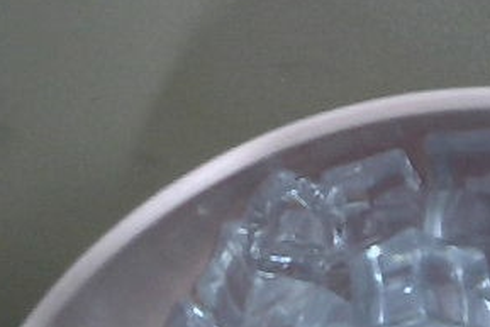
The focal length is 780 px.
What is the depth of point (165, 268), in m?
0.18
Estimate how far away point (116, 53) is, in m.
0.23
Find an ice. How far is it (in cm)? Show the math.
Location: (380, 190)
Edge pixels: (361, 159), (392, 235)
Apparent size = √((392 - 361)² + (235 - 159)²) = 82 px
Physical size ≈ 1.8 cm
Distance from the camera = focal length × physical size / apparent size = 780 × 1.8 / 82 = 17.1 cm
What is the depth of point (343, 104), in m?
0.23
